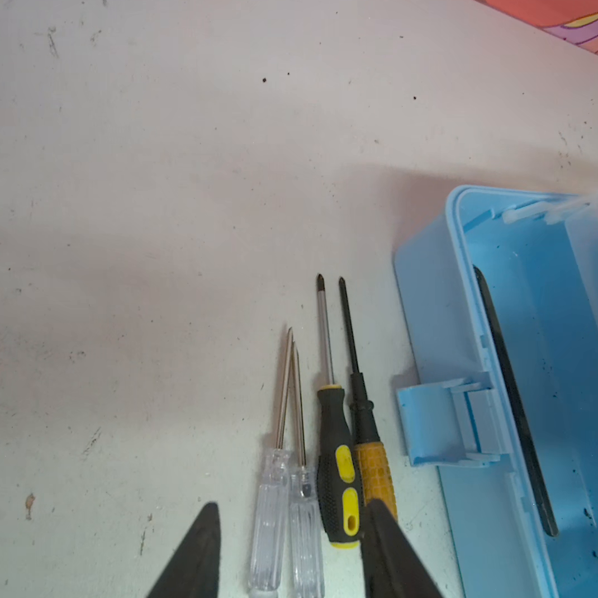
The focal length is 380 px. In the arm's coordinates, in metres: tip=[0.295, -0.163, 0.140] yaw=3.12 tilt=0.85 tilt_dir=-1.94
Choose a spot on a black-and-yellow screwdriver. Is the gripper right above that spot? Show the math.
Black-and-yellow screwdriver: at (336, 470)
Going straight down, the gripper lands at: (202, 485)
Offset right in the image ≈ 0.072 m
Offset up in the image ≈ 0.006 m
Image right, in the arm's axes = (cos(yaw), sin(yaw)) = (cos(3.12), sin(3.12)) = (-1.000, 0.022)
Image up, in the arm's axes = (-sin(yaw), cos(yaw)) = (-0.022, -1.000)
Move = offset right · image right + offset up · image up = 0.072 · (-1.000, 0.022) + 0.006 · (-0.022, -1.000) = (-0.072, -0.004) m
New position = tip + move = (0.295, -0.163) + (-0.072, -0.004) = (0.223, -0.167) m
Distance to move = √((-0.072)² + (-0.004)²) = 0.072 m
Lined up (within 0.02 m)? 0.072 ≥ 0.02, so no
